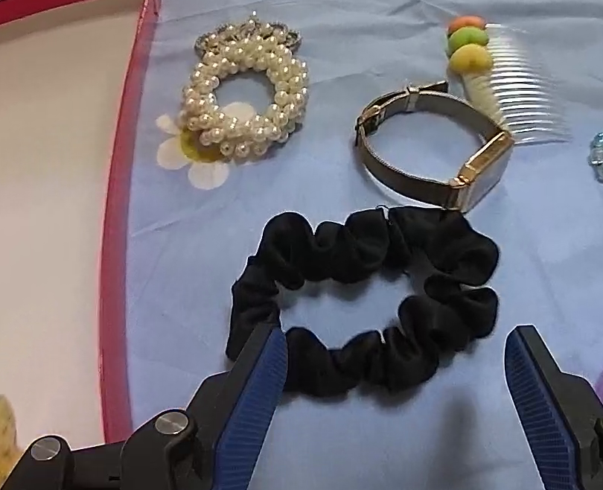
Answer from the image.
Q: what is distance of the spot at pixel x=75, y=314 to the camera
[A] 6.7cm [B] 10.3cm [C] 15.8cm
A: C
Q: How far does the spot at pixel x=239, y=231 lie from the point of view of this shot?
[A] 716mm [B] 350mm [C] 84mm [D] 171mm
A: D
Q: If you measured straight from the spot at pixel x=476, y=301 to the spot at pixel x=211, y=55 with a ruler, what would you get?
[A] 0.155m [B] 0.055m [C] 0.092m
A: A
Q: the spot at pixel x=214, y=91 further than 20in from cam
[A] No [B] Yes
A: A
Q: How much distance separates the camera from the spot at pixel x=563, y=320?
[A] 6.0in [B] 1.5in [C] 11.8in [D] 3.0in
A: A
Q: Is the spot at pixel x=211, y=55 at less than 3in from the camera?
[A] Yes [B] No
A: B
